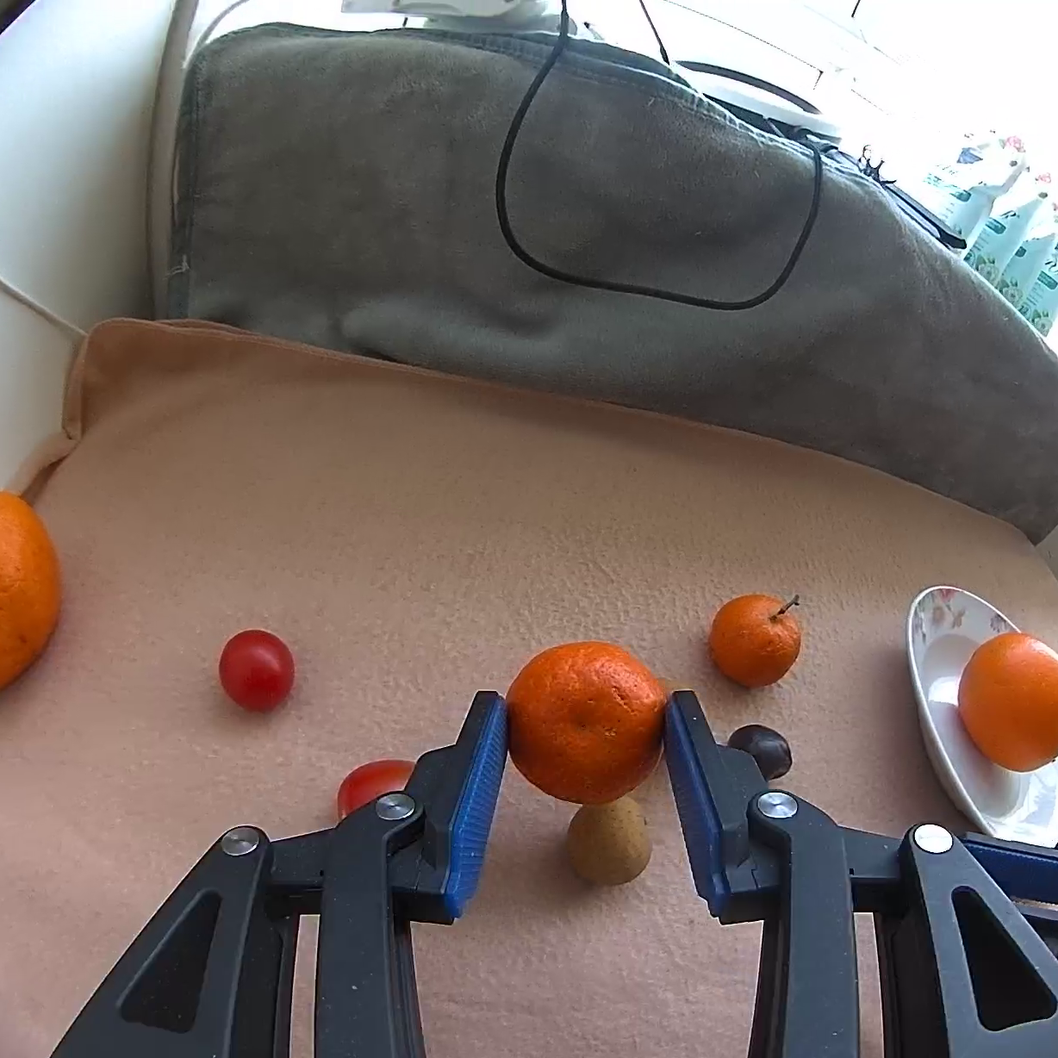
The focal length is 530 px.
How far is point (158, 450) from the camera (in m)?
0.182
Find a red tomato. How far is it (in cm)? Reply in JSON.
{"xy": [258, 663], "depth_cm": 13.3}
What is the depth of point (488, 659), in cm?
18.0
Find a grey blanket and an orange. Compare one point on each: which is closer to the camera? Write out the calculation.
Grey blanket: at (335, 184), depth: about 18.7 cm
Orange: at (584, 706), depth: about 11.5 cm
Compare the depths: 11.5 < 18.7
Closer to the camera: orange
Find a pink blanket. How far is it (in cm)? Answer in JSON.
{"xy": [421, 531], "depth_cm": 20.6}
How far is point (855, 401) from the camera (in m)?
0.296
